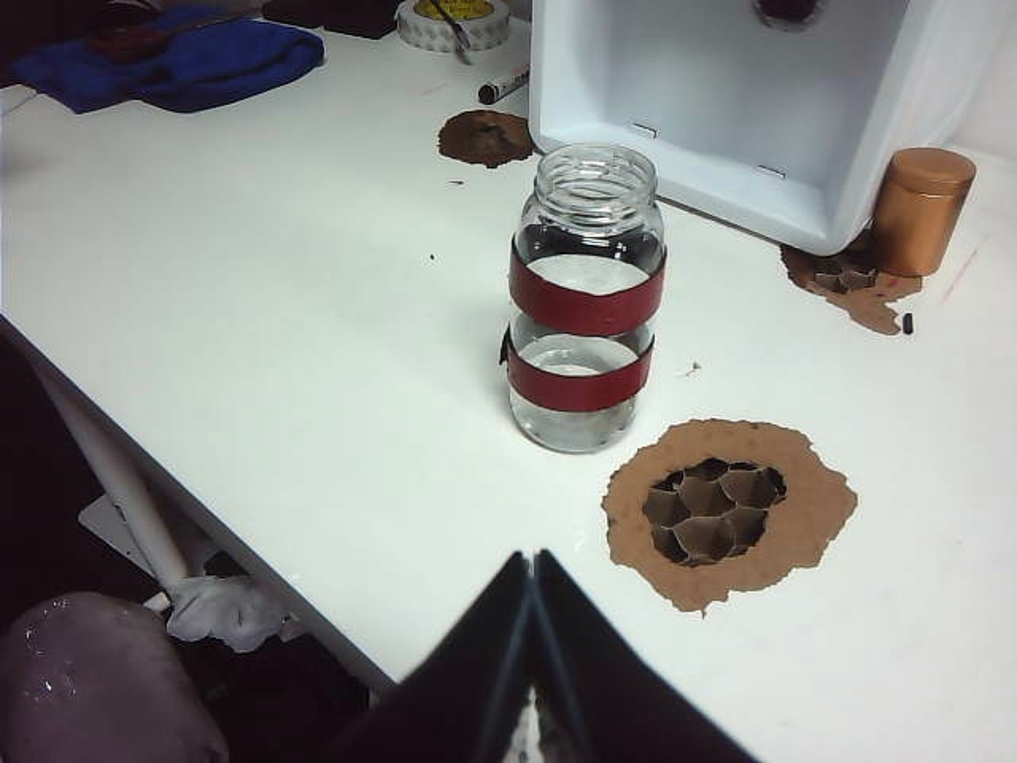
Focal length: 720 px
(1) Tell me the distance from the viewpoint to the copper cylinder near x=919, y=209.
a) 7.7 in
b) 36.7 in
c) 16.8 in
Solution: c) 16.8 in
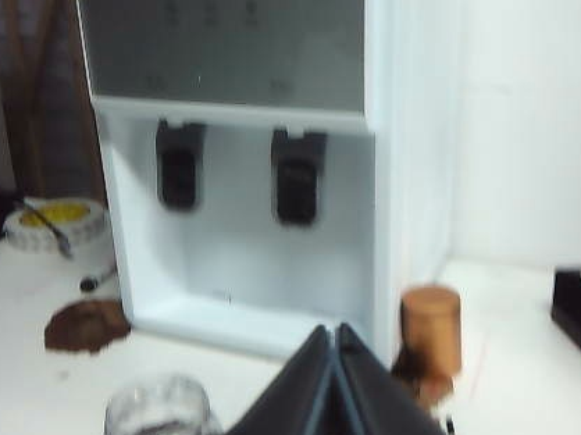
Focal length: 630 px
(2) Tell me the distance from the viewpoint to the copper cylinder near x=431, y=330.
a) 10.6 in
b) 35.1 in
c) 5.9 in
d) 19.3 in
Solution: d) 19.3 in
